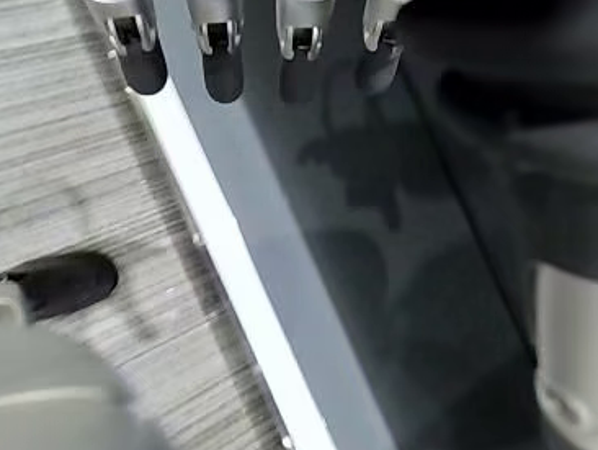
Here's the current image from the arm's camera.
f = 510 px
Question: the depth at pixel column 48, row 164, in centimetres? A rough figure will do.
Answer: 60

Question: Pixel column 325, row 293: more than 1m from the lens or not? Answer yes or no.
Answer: no

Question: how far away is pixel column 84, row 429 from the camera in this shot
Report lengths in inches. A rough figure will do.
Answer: 6

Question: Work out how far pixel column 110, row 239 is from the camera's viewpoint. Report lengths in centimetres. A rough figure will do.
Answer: 61

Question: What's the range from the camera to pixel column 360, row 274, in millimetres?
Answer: 558

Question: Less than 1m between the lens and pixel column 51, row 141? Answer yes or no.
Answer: yes

